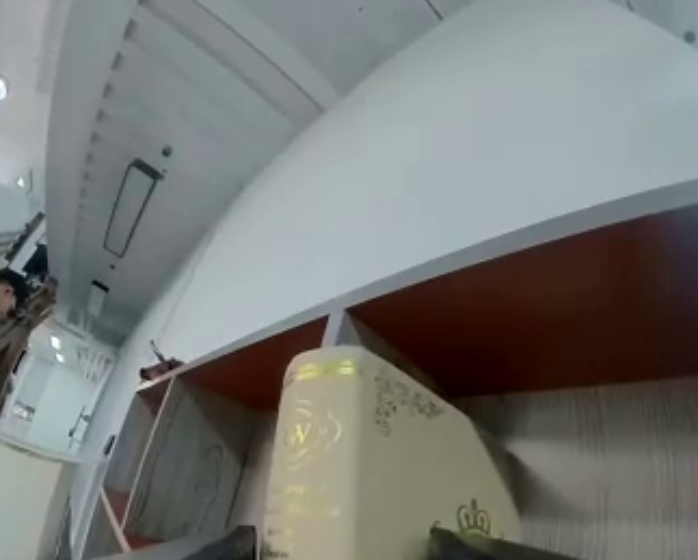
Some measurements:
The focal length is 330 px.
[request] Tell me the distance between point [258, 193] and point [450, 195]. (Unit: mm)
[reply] 1372
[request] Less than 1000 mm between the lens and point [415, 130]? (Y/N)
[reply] Y
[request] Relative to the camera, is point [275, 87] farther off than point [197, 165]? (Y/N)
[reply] N
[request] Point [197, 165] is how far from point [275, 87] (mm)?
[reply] 811
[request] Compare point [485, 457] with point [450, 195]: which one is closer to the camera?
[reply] point [485, 457]
